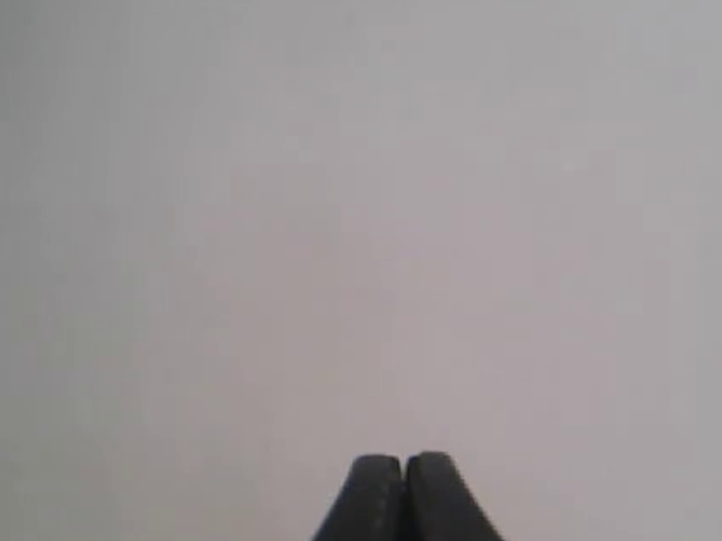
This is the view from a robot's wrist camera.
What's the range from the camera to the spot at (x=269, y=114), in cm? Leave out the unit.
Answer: 65.5
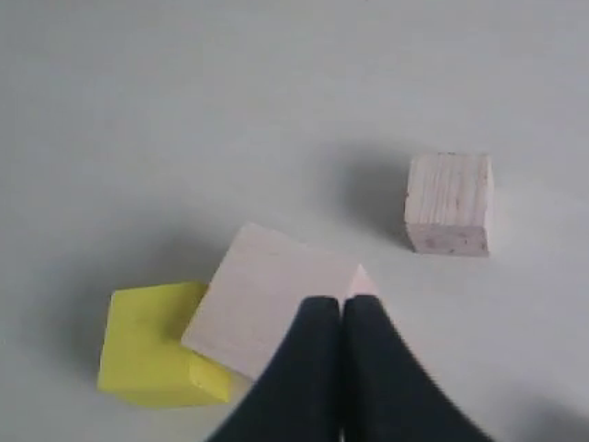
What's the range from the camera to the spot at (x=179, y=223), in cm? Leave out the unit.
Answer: 52.9
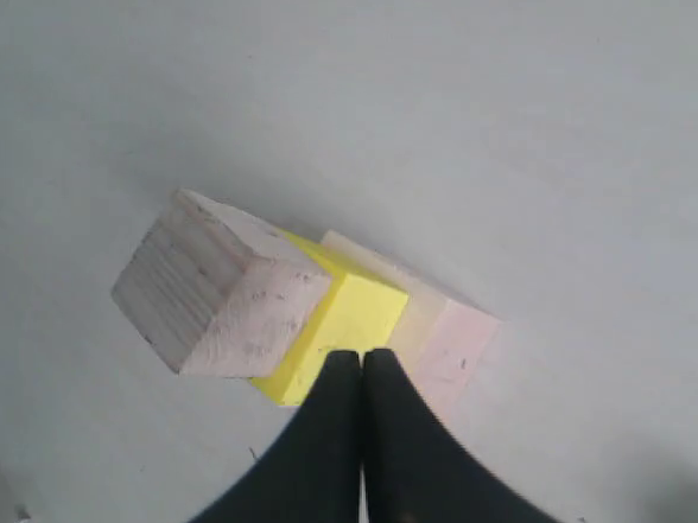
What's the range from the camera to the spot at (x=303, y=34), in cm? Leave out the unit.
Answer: 46.9
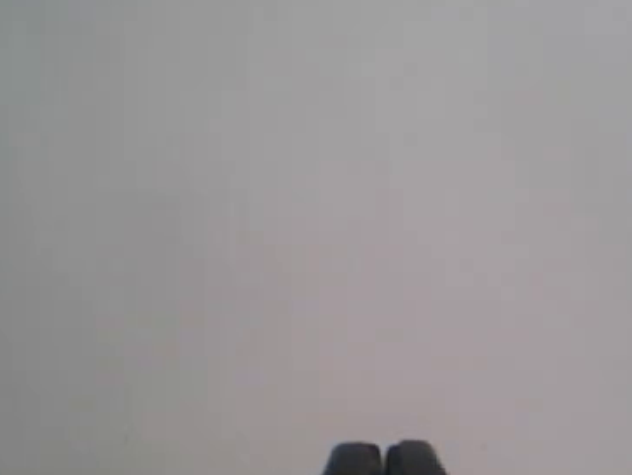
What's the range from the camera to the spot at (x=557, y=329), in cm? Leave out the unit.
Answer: 67.0
